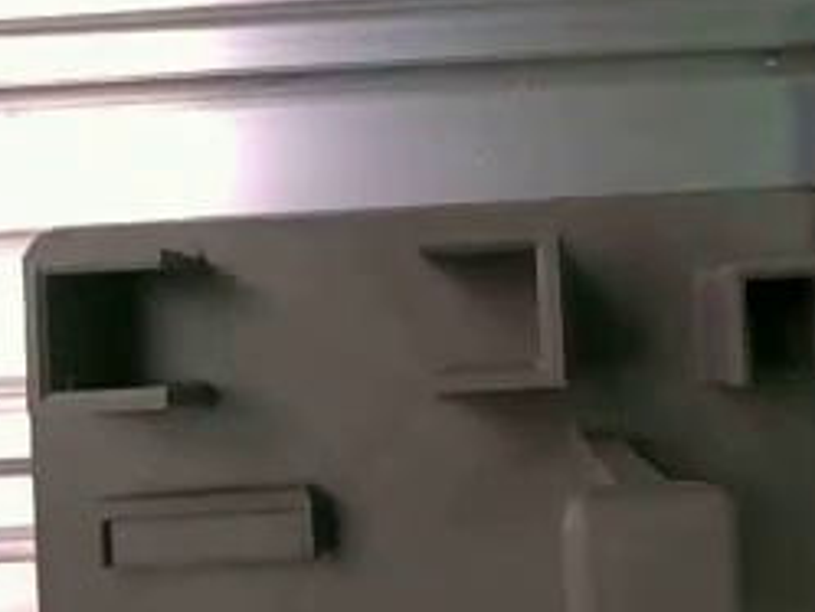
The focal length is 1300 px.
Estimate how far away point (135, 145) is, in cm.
34.9
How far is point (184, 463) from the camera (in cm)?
34.0
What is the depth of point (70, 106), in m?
0.351
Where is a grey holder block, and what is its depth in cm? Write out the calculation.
Pixel: (656, 610)
Endpoints: (564, 559), (738, 559)
Apparent size = 738 - 564 = 174 px
Physical size ≈ 2.7 cm
Depth = focal length × physical size / apparent size = 1300 × 2.7 / 174 = 20.2 cm
